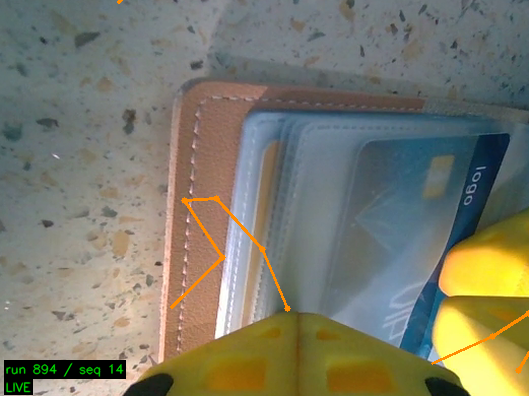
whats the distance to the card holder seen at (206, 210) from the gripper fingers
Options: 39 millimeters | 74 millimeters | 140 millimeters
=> 39 millimeters
